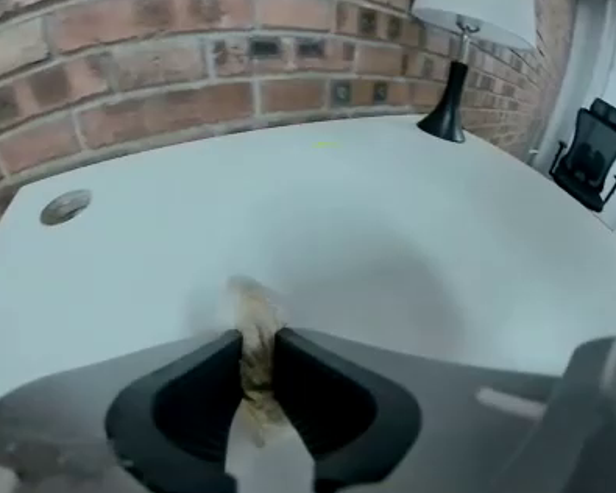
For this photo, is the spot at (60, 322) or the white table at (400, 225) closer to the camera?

The spot at (60, 322).

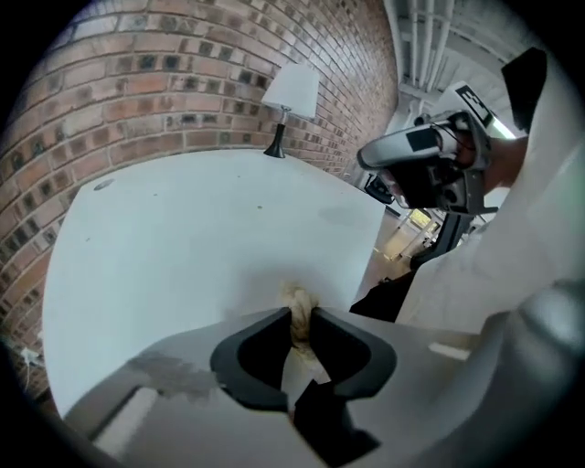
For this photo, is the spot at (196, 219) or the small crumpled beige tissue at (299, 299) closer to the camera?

The small crumpled beige tissue at (299, 299).

